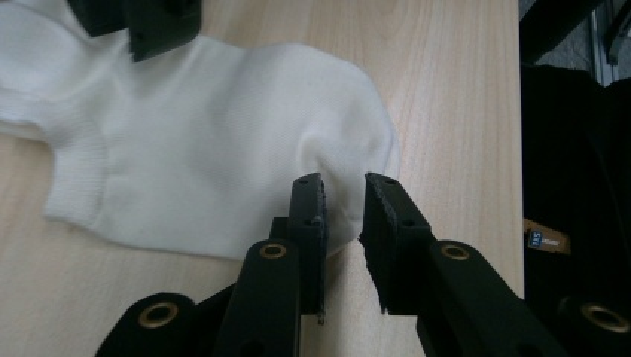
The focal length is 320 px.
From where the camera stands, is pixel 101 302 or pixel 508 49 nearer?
pixel 101 302

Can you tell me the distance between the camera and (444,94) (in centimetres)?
14.6

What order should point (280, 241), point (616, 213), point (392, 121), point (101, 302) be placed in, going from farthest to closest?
point (616, 213) > point (392, 121) > point (101, 302) > point (280, 241)

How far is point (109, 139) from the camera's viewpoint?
11.8 cm

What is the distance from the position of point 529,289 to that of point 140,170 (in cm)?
24.3

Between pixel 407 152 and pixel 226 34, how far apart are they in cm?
9.0

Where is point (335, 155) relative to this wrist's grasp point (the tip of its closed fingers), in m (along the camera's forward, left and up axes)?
(0.009, 0.002, 0.016)

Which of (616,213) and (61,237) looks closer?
(61,237)

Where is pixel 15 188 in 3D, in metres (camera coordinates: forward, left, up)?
(0.109, 0.102, -0.003)

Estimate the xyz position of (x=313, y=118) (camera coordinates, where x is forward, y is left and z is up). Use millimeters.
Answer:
(125, 1, 24)

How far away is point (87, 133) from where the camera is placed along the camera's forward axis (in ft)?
0.38

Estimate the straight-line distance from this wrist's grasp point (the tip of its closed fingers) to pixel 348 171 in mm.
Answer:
10

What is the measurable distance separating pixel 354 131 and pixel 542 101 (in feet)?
0.72

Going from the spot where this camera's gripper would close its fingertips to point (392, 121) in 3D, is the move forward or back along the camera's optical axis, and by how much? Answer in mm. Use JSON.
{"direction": "forward", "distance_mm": 25}

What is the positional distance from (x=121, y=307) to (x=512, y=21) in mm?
213

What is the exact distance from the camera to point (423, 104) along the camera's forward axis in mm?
143

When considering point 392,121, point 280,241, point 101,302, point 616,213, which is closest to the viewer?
point 280,241

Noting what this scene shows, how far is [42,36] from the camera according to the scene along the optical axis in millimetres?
120

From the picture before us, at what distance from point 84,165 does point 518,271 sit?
0.561ft

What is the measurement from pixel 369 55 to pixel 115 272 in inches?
5.17

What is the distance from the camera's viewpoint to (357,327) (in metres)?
0.12

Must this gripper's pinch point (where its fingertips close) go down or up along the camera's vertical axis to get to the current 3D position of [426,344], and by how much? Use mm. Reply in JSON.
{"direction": "down", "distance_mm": 28}

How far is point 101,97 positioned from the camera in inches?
4.74

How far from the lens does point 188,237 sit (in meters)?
0.11

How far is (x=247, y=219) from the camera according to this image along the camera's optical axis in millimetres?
119

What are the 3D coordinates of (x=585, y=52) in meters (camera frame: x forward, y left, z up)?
(0.964, -0.812, 0.380)

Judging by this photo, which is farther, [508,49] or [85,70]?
[508,49]
